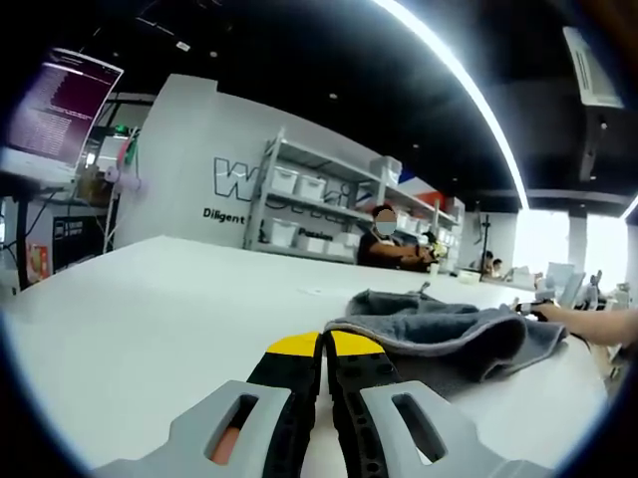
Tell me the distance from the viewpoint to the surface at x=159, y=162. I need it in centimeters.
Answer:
approximately 177.0 cm
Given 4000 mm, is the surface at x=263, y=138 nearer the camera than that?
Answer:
yes
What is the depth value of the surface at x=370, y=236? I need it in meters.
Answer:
approximately 1.929 m
